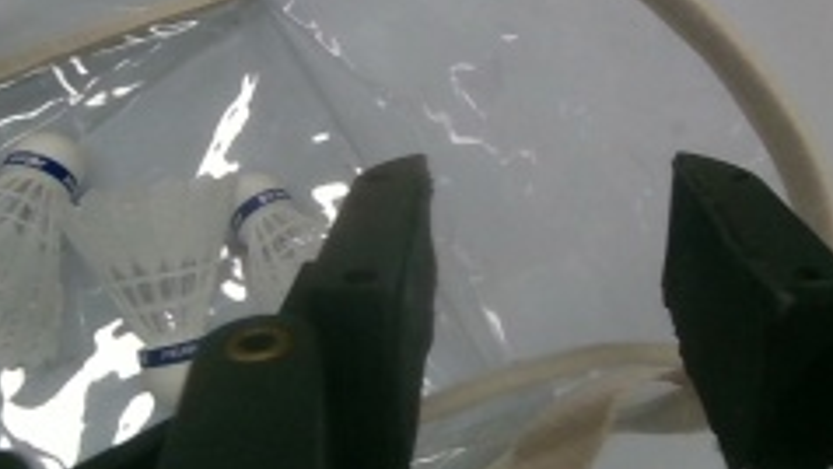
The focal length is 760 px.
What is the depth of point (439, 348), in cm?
32.2
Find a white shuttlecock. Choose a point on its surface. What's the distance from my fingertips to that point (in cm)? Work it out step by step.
Where the fingertips would meet: pixel (541, 221), depth ~ 11.4 cm
White shuttlecock: pixel (148, 232), depth ~ 29.7 cm
Ahead = object depth - fingertip depth = 29.7 - 11.4 = 18.3 cm
Right of the fingertips ~ -13.8 cm
Down from the fingertips ~ 1.6 cm
Distance = sqrt(ahead**2 + right**2 + down**2) = sqrt(18.3**2 + (-13.8)**2 + 1.6**2) = 23.0 cm
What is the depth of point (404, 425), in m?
0.078
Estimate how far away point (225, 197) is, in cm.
31.0
